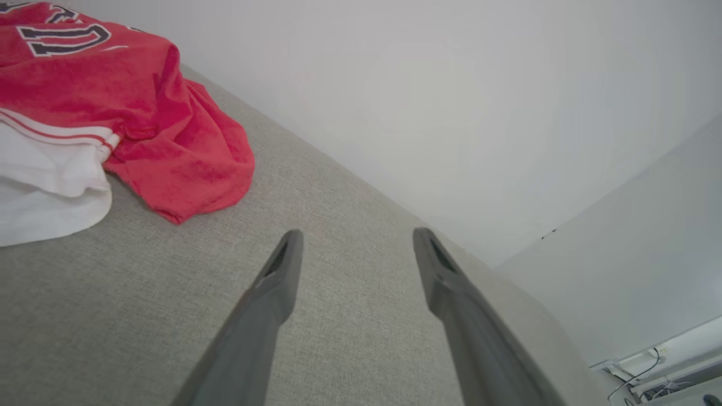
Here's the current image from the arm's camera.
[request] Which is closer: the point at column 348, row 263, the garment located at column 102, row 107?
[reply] the garment located at column 102, row 107
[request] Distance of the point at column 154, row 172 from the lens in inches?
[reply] 7.8 inches
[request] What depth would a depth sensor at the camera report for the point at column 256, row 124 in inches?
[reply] 15.0 inches
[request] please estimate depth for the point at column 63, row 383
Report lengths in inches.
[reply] 4.9 inches
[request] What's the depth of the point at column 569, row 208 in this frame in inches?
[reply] 28.9 inches
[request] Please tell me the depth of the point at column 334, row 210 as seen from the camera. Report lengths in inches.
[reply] 13.5 inches
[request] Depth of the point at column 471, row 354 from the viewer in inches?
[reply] 2.5 inches
